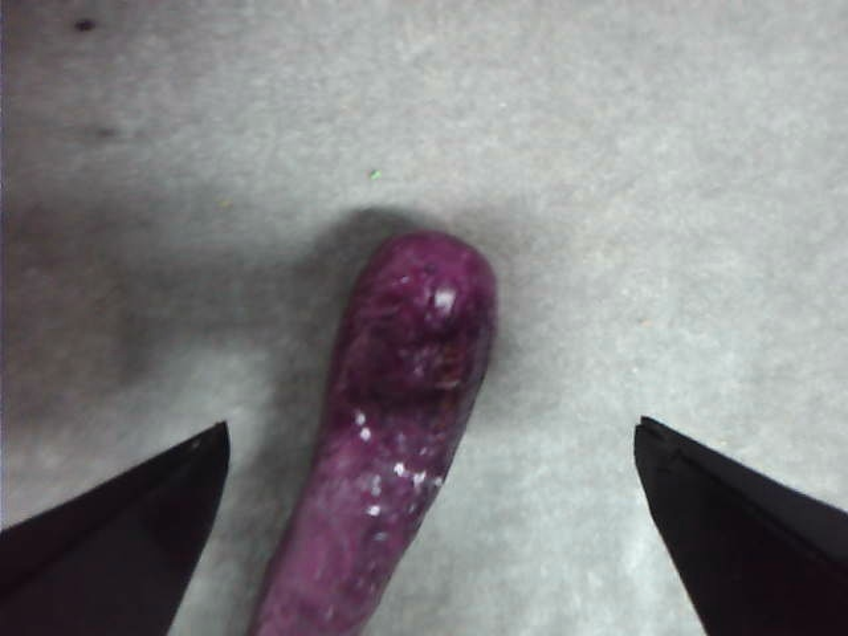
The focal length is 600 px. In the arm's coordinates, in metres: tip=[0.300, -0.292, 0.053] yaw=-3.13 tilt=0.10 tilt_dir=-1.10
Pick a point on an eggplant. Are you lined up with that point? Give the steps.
Eggplant: pixel (398, 437)
Going straight down, the gripper lands at: (435, 416)
Error right in the image ≈ -0.009 m
Error up in the image ≈ -0.006 m
Image right, in the arm's axes = (cos(yaw), sin(yaw)) = (cos(-3.13), sin(-3.13)) = (-1.000, -0.012)
Image up, in the arm's axes = (-sin(yaw), cos(yaw)) = (0.012, -1.000)
Move = error right × image right + error up × image up = -0.009 × (-1.000, -0.012) + (-0.006) × (0.012, -1.000) = (0.009, 0.006) m
New position = tip + move = (0.300, -0.292) + (0.009, 0.006) = (0.309, -0.286) m
Distance to move = √(0.009² + 0.006²) = 0.011 m
Lined up (within 0.02 m)? 0.011 < 0.02, so yes
